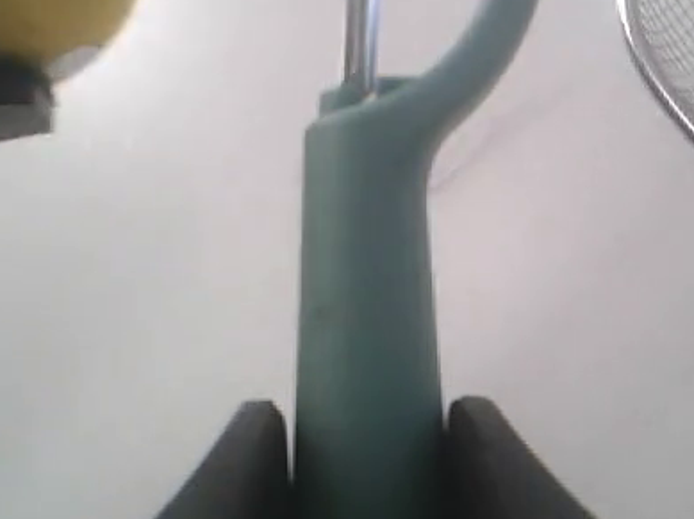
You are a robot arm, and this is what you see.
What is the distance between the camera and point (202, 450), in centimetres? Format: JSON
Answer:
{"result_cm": 35.6}
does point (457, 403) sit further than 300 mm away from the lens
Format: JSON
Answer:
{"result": false}
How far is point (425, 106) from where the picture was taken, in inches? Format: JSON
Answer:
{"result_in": 4.8}
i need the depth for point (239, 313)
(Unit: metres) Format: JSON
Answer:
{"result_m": 0.374}
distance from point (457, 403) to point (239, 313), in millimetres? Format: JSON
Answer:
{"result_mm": 267}
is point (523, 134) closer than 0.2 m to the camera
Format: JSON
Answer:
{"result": false}
